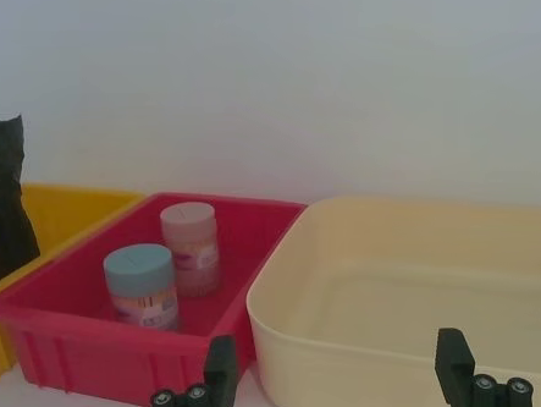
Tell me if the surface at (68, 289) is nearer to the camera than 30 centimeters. no
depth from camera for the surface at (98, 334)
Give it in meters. 0.316
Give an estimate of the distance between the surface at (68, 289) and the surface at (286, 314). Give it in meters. 0.179
